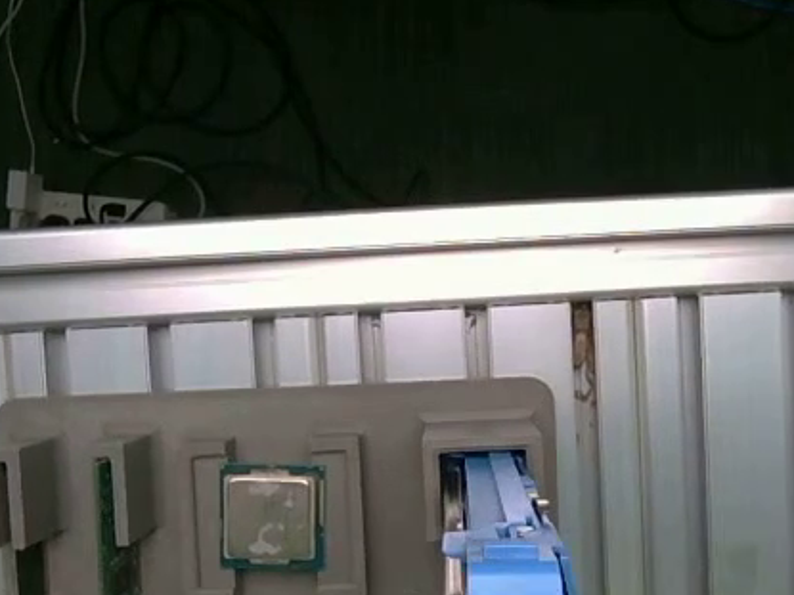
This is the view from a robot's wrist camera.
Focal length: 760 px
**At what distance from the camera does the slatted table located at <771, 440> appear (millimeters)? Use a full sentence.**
The z-distance from the camera to the slatted table located at <771, 440> is 289 mm.

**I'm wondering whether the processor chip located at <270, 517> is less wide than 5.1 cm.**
yes

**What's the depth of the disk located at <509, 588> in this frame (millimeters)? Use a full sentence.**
In camera coordinates, the disk located at <509, 588> has a depth of 133 mm.

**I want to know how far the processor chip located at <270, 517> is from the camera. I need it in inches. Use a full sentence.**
In this image, the depth of the processor chip located at <270, 517> is roughly 10.5 in.

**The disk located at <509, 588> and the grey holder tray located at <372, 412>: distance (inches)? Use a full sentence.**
From the disk located at <509, 588> to the grey holder tray located at <372, 412> it is 6.0 in.

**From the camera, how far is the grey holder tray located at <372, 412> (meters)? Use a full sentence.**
Measured from the camera, the grey holder tray located at <372, 412> is 0.278 m away.

